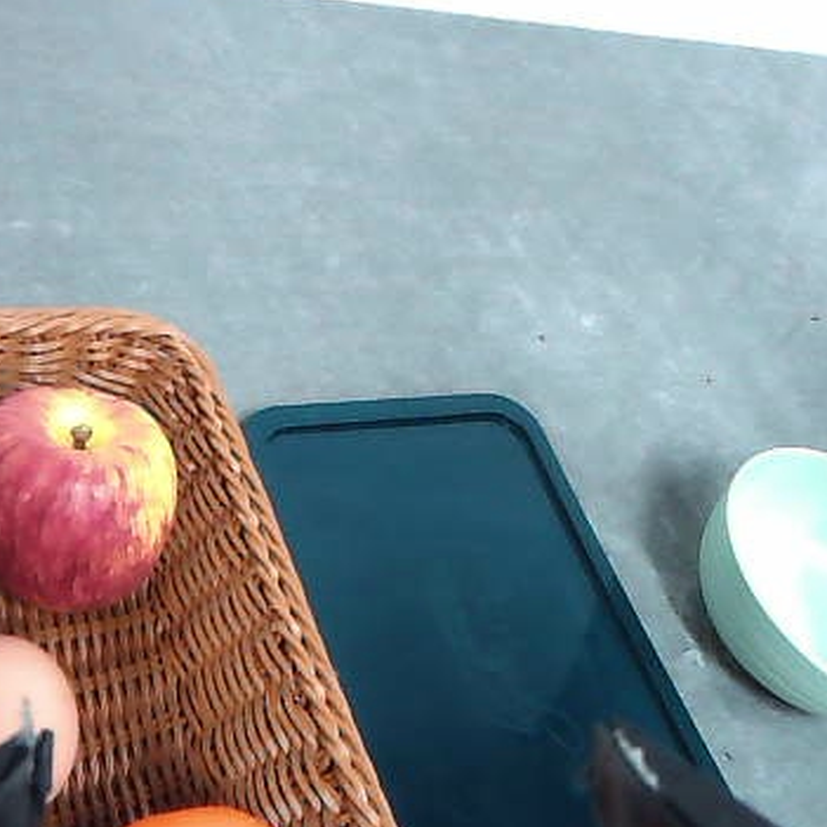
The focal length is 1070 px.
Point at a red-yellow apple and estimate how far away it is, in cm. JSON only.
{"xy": [74, 465], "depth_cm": 34.0}
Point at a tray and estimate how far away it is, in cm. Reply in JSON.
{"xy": [477, 620], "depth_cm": 46.4}
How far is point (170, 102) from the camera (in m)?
0.598
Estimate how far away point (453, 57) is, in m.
0.736
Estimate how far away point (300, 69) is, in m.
0.662
